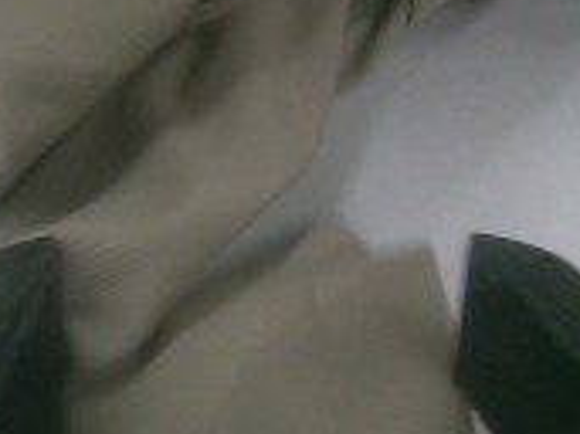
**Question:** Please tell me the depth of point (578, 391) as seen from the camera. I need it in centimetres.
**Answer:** Approximately 7.4 centimetres.

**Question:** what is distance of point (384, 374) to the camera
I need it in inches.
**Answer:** Approximately 4.1 inches.

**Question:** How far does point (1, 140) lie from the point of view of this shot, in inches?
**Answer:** Approximately 3.8 inches.

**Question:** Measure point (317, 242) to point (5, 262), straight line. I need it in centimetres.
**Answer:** Approximately 4.9 centimetres.

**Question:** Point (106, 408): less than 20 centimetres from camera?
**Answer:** Yes.

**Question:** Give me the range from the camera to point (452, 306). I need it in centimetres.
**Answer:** Approximately 11.4 centimetres.

